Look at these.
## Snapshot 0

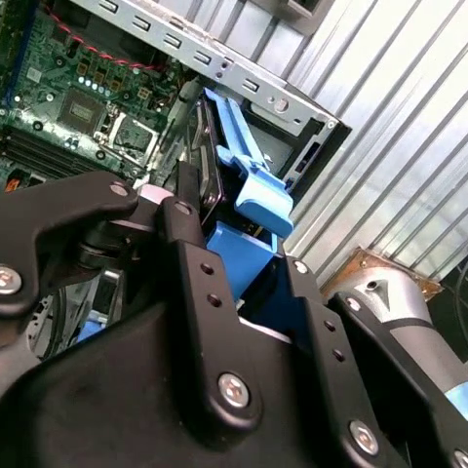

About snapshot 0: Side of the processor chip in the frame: left.
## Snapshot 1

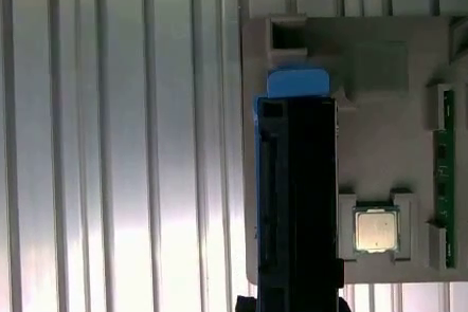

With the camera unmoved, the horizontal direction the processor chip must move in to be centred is left.
